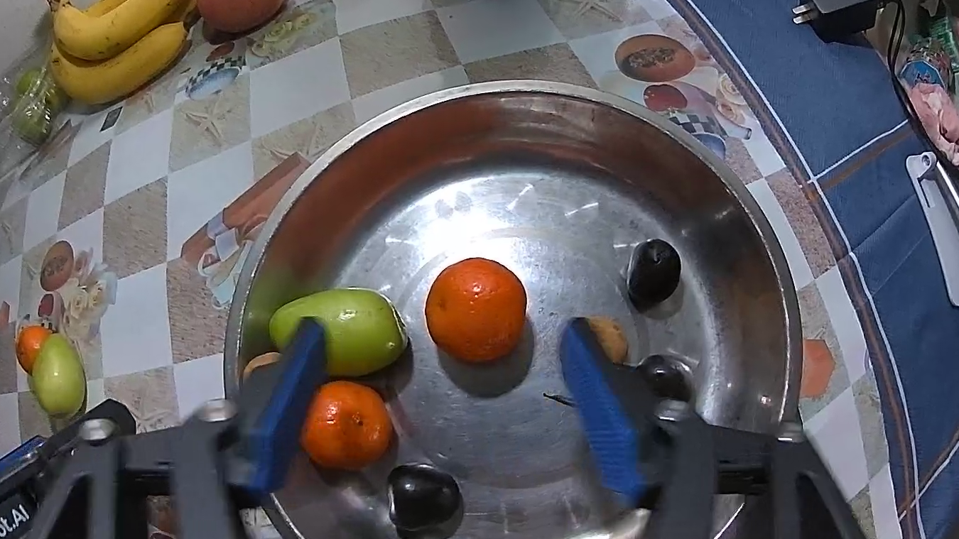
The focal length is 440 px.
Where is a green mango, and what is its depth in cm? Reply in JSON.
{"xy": [365, 331], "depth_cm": 15.8}
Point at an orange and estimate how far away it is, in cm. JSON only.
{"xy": [476, 302], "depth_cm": 15.3}
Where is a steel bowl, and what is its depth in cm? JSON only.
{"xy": [547, 181], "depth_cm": 20.5}
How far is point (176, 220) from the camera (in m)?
0.23
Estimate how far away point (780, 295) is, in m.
0.14
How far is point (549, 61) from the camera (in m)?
0.24
